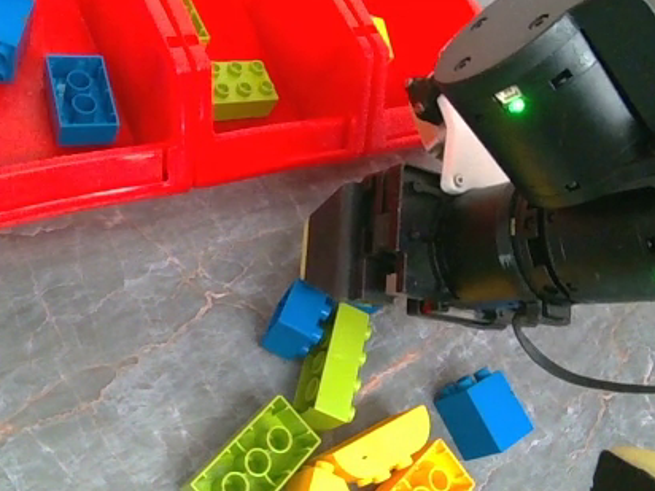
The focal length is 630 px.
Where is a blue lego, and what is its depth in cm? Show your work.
Pixel: (484, 417)
Edges: (464, 378), (501, 450)
Span in the image = sqrt((501 - 464)**2 + (450 - 378)**2) = 81 px
Real span ~ 4.3 cm
Distance from the camera = focal length * real span / span in the image = 630 * 4.3 / 81 = 33.4 cm
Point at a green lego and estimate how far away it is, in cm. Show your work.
Pixel: (244, 94)
Edges: (245, 62), (245, 118)
Span in the image = 118 - 62 = 56 px
Real span ~ 3.6 cm
Distance from the camera = focal length * real span / span in the image = 630 * 3.6 / 56 = 40.5 cm
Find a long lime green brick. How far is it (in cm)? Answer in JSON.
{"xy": [234, 488], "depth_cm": 29.0}
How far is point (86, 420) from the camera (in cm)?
29.3
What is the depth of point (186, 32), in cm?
31.5
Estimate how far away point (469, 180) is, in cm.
28.9
